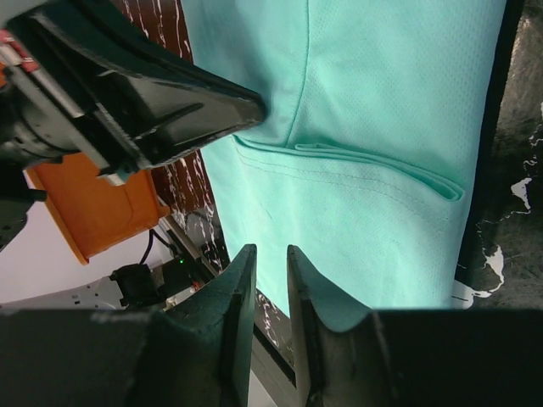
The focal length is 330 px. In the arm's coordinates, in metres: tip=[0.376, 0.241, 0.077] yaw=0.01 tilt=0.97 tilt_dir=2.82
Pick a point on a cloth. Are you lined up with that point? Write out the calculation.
Cloth: pixel (355, 174)
Going straight down, the gripper lands at: (360, 206)
Error right in the picture ≈ -0.006 m
Error up in the picture ≈ 0.018 m
Picture right, in the arm's axes = (cos(yaw), sin(yaw)) = (cos(0.01), sin(0.01)) = (1.000, 0.010)
Picture up, in the arm's axes = (-sin(yaw), cos(yaw)) = (-0.010, 1.000)
Move = error right × picture right + error up × picture up = -0.006 × (1.000, 0.010) + 0.018 × (-0.010, 1.000) = (-0.006, 0.018) m
Goal = tip + move = (0.376, 0.241) + (-0.006, 0.018) = (0.370, 0.259) m
Distance to move = √((-0.006)² + 0.018²) = 0.019 m
Lined up (within 0.02 m)? 0.019 < 0.02, so yes
